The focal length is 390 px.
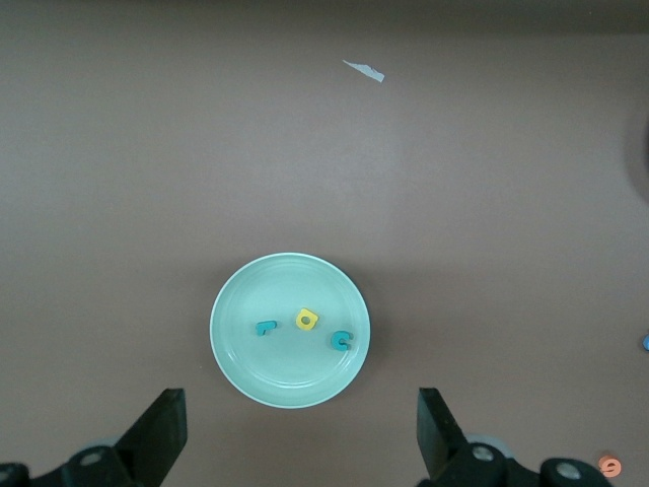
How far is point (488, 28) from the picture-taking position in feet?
1.550

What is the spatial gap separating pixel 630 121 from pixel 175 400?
58.7cm

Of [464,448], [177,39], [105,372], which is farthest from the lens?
[105,372]

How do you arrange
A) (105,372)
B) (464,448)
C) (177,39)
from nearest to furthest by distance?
1. (464,448)
2. (177,39)
3. (105,372)

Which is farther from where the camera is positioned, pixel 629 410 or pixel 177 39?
pixel 629 410

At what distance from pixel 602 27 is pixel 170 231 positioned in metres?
0.586

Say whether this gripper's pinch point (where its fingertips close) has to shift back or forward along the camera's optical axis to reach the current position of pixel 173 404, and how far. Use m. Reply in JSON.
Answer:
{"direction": "back", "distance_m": 0.027}

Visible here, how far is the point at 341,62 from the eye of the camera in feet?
1.566

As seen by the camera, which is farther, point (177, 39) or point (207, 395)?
point (207, 395)

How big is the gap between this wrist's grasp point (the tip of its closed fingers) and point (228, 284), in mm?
335

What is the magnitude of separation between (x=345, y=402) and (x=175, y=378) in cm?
22.6

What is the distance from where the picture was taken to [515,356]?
0.511 metres

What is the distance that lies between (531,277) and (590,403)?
0.623ft

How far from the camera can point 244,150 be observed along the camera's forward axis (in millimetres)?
488

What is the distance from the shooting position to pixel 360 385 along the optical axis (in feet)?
1.692

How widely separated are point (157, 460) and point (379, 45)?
485 millimetres

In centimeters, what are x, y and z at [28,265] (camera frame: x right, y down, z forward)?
(-38.5, 2.2, 50.2)

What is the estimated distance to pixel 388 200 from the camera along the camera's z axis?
49.3cm

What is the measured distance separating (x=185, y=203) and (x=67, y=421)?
0.336 metres

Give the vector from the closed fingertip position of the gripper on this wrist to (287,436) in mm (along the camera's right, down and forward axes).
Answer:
(-43, 190, 359)

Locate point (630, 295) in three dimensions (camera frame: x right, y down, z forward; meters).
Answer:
(0.390, 0.062, 0.502)

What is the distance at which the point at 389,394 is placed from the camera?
51.7 centimetres

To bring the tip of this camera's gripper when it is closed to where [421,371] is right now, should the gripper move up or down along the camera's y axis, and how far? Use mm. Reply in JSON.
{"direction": "down", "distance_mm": 100}

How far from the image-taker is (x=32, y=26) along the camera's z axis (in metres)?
0.474

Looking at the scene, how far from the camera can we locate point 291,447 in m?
0.524

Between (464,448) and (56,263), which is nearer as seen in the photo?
(464,448)

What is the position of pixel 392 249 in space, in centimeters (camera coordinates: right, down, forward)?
(8.3, 0.1, 49.9)
